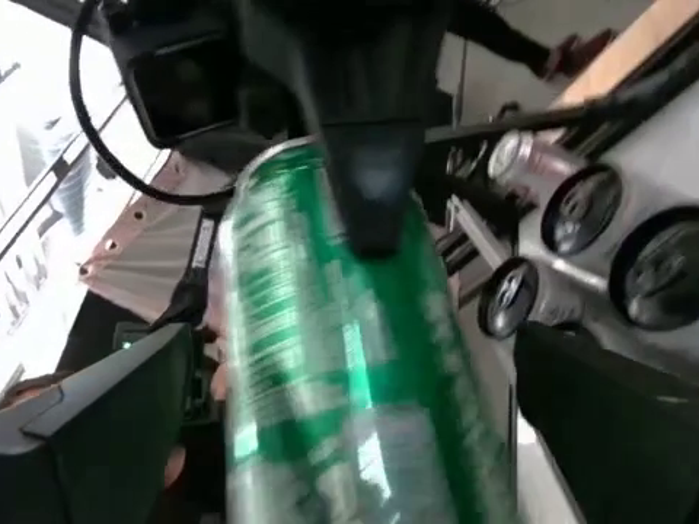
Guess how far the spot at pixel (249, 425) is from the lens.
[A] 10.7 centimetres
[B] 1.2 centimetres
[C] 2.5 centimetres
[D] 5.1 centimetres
A
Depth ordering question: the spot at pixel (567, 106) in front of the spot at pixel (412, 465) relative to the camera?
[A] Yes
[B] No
B
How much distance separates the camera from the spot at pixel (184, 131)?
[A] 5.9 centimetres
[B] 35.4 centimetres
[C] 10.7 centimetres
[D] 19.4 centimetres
D
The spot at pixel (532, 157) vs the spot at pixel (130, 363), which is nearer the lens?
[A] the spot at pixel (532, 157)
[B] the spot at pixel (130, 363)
B
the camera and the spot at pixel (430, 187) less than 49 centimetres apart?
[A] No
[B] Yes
A
